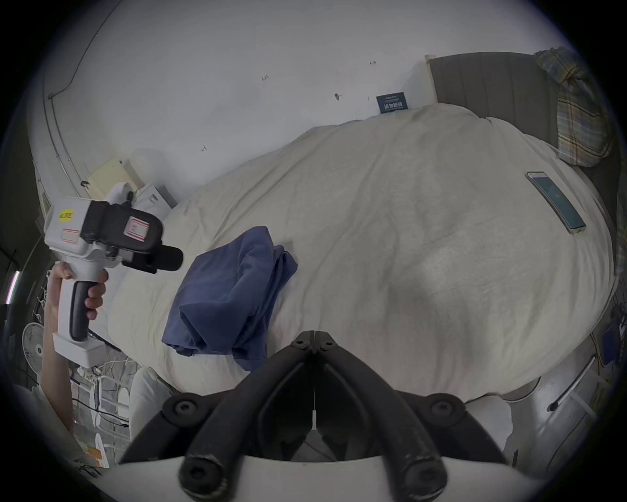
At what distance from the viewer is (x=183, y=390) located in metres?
0.194

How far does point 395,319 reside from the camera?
6.71 inches

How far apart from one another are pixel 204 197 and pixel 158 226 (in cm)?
85.5

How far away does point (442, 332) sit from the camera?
0.141 metres

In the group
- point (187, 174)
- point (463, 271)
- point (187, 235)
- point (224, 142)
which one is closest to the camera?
point (463, 271)

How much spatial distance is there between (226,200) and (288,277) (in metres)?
0.519

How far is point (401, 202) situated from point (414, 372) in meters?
0.245

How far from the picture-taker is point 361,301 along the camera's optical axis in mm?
199

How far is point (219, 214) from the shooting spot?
547 millimetres

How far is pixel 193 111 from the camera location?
2.831 ft

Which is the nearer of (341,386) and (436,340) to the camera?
(341,386)

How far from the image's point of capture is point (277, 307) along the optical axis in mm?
239

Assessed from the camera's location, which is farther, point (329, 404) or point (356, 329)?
point (356, 329)

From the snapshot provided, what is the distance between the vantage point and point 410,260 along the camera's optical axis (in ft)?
0.672

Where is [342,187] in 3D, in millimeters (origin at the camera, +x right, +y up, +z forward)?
(60, 132, 371)

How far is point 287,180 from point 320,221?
0.256 m

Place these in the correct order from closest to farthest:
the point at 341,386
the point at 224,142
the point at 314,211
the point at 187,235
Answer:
1. the point at 341,386
2. the point at 314,211
3. the point at 187,235
4. the point at 224,142

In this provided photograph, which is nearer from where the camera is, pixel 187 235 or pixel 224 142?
pixel 187 235

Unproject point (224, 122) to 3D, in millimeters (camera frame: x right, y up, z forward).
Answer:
(-587, 855, 947)

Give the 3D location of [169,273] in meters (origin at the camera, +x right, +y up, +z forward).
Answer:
(-0.437, -0.067, 0.452)

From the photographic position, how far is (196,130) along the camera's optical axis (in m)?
0.973

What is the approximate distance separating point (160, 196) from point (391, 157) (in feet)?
5.753

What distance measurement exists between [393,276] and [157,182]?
2.011 metres
